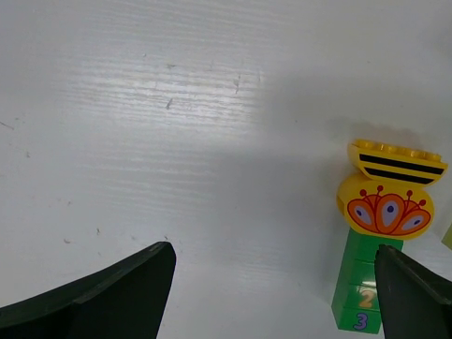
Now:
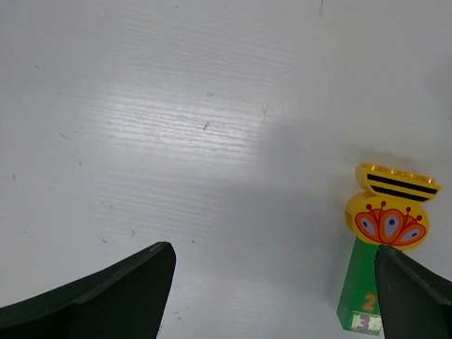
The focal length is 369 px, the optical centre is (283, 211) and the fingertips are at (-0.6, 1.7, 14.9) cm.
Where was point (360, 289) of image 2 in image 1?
[356, 286]
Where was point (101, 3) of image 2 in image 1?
out of view
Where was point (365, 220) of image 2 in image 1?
[359, 208]
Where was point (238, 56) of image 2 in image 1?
[200, 17]
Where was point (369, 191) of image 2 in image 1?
[363, 174]
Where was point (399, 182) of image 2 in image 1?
[398, 162]
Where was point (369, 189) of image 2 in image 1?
[363, 172]
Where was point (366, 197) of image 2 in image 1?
[360, 181]
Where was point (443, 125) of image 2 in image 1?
[449, 89]
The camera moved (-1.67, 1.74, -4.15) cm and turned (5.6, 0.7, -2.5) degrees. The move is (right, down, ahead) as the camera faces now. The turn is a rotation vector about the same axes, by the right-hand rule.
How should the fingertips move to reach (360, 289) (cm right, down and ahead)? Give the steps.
In image 1: (356, 286)
Lens distortion: small
Without the rotation = (356, 286) rotated by (-5.6, -0.7, 2.5) degrees = (349, 327)
Shift in y = 327 - 289 = 38 px
Pixels from centre = 327 - 211 = 116 px
Depth = (focal length × move down - pixels from centre × move ahead) / shift = (369 × 1.74 - 116 × (-4.15)) / 38 = (642.06 - (-481.4)) / 38 = 1123.46 / 38 = 29.6 cm
Right of the camera = (x - centre x) × depth / focal length = (360 - 283) × 29.6 / 369 = 6.2 cm
Down from the camera = (y - centre y) × depth / focal length = (289 - 211) × 29.6 / 369 = 6.3 cm
Offset = (right, down, depth) - fingertips = (6.2, 6.3, 29.6) - (-0.6, 1.7, 14.9) = (6.8, 4.6, 14.7) cm
Is that point where the fingertips would close? no
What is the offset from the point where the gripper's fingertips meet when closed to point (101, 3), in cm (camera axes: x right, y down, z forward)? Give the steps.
In image 1: out of view, so can't triangulate
Estimated depth ≈ 28.5 cm
Right of the camera ≈ -14.3 cm
Down from the camera ≈ -16.3 cm
Offset = (right, down, depth) - fingertips = (-14.3, -16.3, 28.5) - (-0.6, 1.7, 14.9) = (-13.7, -18.0, 13.6) cm
Is that point where the fingertips would close? no
